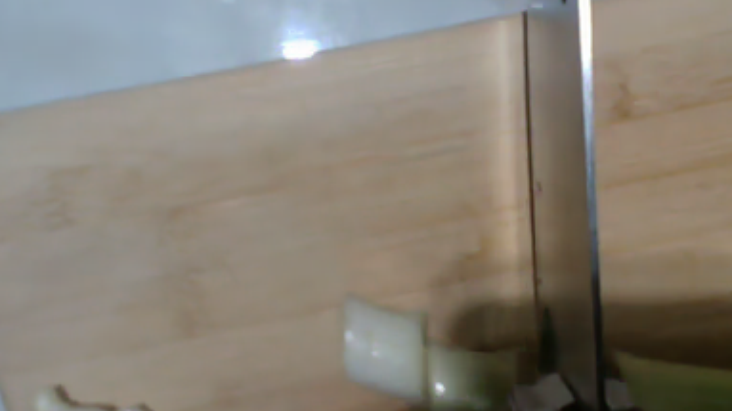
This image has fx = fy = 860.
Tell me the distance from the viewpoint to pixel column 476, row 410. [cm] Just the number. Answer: 25.2
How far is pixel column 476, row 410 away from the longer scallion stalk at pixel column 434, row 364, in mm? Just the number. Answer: 18
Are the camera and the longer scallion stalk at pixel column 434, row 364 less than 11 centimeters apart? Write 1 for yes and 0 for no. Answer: 0
